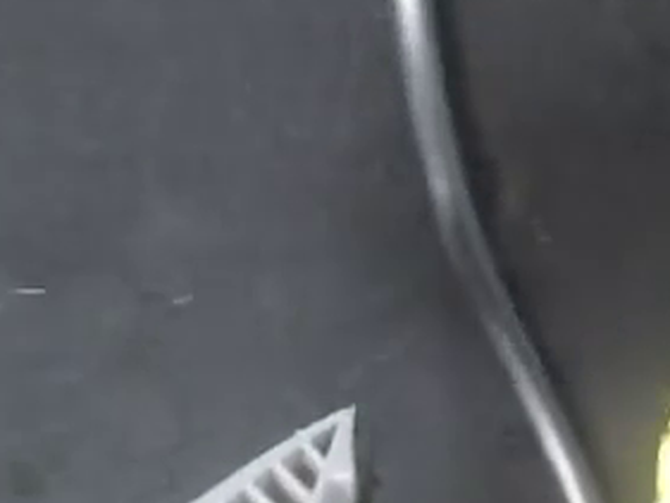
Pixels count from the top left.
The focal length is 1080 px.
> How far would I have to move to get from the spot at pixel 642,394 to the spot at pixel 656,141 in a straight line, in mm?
35 mm.
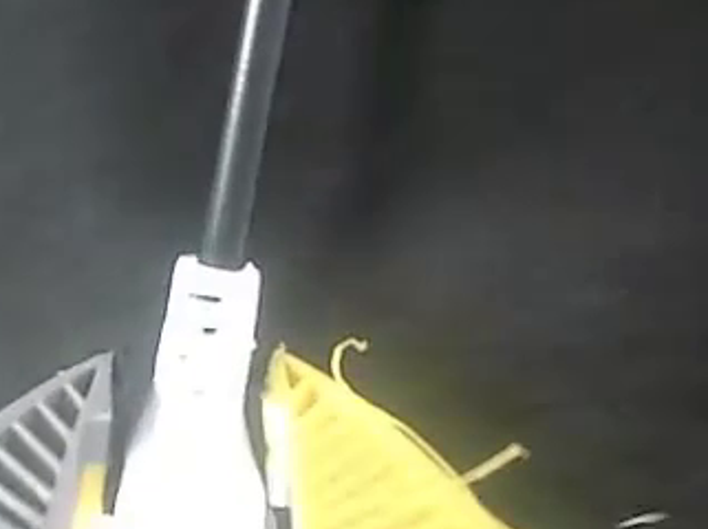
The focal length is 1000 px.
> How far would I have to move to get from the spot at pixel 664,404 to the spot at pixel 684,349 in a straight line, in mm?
9 mm.
